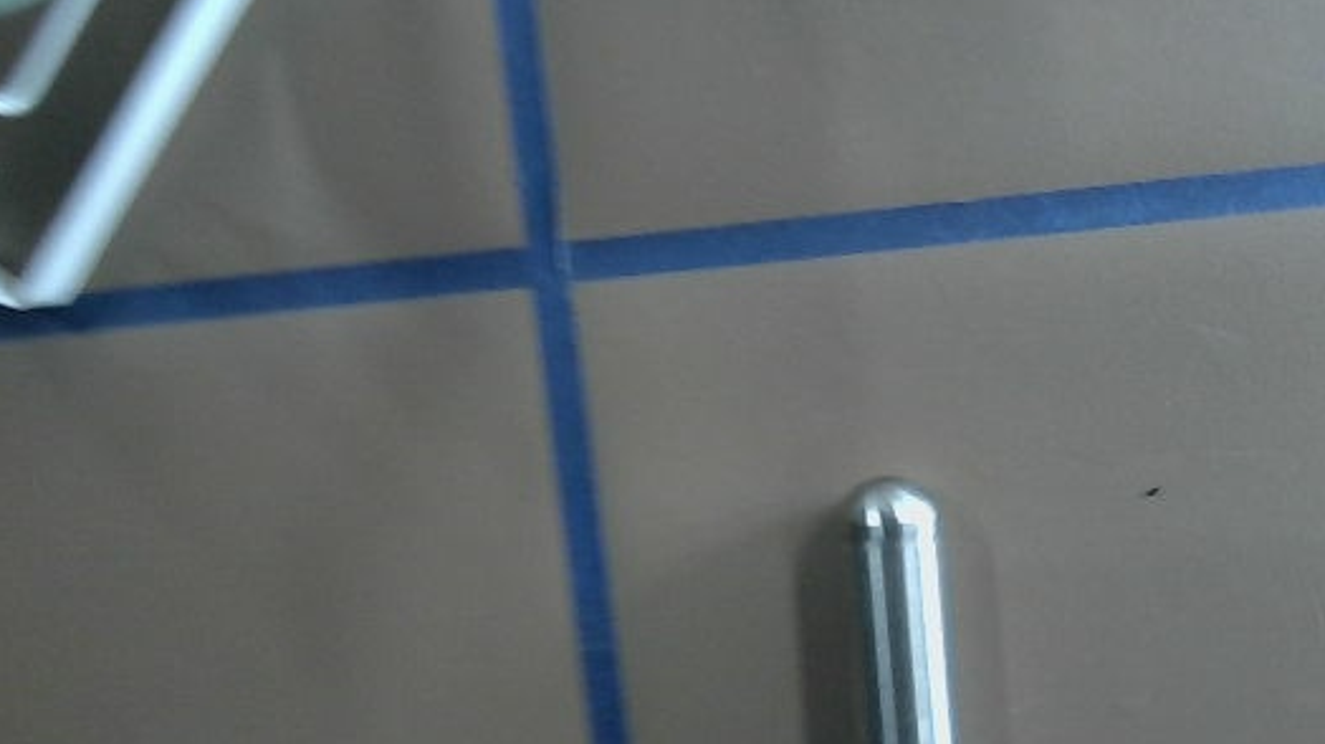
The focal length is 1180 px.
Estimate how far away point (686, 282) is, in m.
0.277
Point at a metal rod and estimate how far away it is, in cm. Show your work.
Location: (893, 514)
Endpoints: (872, 721), (953, 713)
Size in the image = sqrt((953 - 872)^2 + (721 - 713)^2) = 81 px
Physical size ≈ 2.0 cm
Depth = focal length * physical size / size in the image = 1180 * 2.0 / 81 = 29.1 cm
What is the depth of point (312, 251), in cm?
28.1
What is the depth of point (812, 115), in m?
0.272
